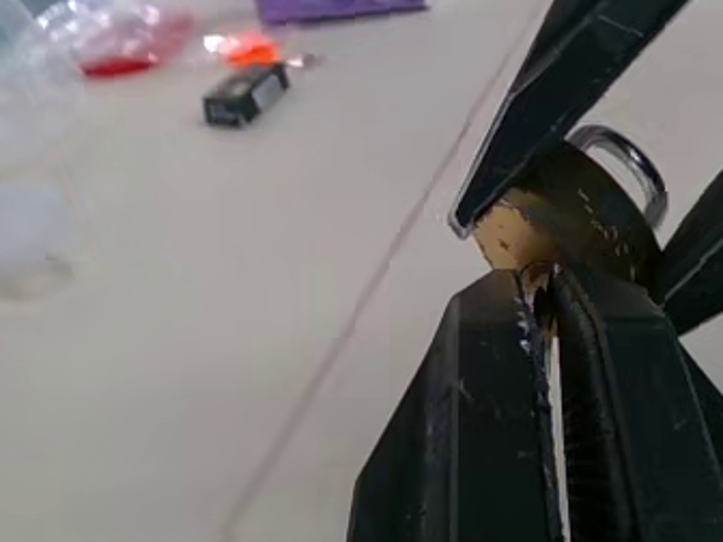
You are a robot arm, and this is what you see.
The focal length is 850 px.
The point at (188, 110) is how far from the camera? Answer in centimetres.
About 50.2 cm
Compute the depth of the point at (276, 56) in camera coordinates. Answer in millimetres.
About 529 mm
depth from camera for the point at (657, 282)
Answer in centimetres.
About 10.7 cm
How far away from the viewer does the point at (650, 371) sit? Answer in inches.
About 2.7 in
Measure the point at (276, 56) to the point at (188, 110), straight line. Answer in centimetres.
About 6.8 cm
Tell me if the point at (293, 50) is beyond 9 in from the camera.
Yes
